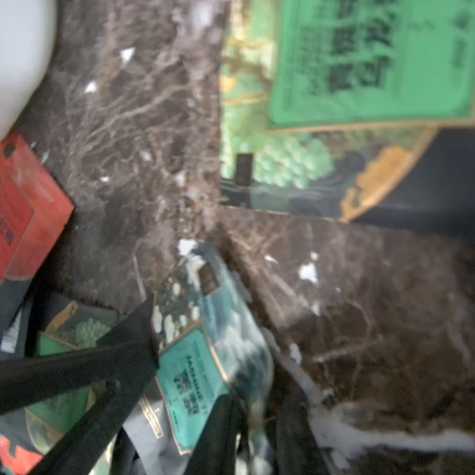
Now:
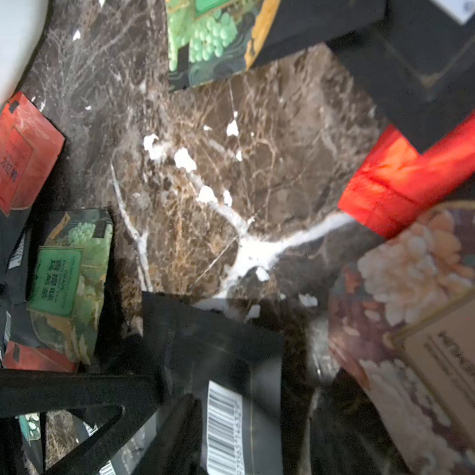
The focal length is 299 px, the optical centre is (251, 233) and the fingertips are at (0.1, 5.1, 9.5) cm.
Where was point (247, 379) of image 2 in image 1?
out of view
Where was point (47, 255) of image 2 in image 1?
[48, 347]
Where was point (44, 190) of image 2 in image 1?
[47, 261]
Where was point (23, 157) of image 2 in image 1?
[21, 218]
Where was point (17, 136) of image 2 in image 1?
[13, 189]
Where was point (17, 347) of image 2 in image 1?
[13, 444]
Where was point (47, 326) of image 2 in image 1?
[46, 438]
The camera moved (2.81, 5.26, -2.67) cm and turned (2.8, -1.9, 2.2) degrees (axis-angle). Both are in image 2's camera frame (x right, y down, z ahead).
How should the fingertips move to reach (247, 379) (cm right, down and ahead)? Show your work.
Match in image 1: out of view, so can't triangulate
Depth ≈ 11.0 cm
Right of the camera ≈ -0.1 cm
Down from the camera ≈ 5.0 cm
Offset = (right, down, depth) - fingertips = (-0.1, 5.0, 11.0) - (0.1, 5.1, 9.5) = (-0.2, -0.1, 1.5) cm
Between the fingers? maybe
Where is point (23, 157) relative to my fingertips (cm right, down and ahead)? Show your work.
Match in image 1: (21, 218)
Lens distortion: small
With the camera's turn undone = (21, 218) rotated by (-2.8, 1.9, -2.2) degrees = (36, 241)
Parallax in y = 241 - 157 = 84 px
Pixels from centre = 241 - 233 = 8 px
Depth = (focal length × move down - pixels from centre × move ahead) / parallax = (299 × 5.26 - 8 × (-2.67)) / 84 = (1572.74 - (-21.36)) / 84 = 1594.1 / 84 = 19.0 cm
Right of the camera ≈ -14.6 cm
Down from the camera ≈ -4.5 cm
Offset = (right, down, depth) - fingertips = (-14.6, -4.5, 19.0) - (0.1, 5.1, 9.5) = (-14.7, -9.6, 9.5) cm
Between the fingers? no
